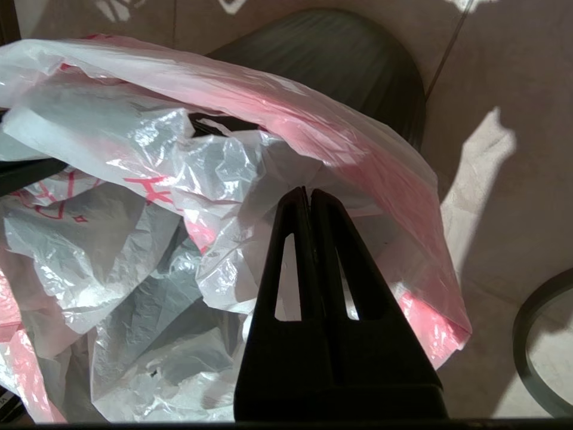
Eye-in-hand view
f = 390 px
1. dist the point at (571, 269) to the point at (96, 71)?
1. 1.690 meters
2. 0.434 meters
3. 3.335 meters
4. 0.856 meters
2
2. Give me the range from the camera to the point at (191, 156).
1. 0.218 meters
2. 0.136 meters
2
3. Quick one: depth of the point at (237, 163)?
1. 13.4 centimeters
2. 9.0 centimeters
1
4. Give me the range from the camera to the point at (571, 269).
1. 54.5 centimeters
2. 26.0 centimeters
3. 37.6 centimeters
3
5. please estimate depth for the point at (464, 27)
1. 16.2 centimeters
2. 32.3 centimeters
2
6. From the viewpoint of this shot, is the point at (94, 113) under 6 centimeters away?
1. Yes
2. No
2
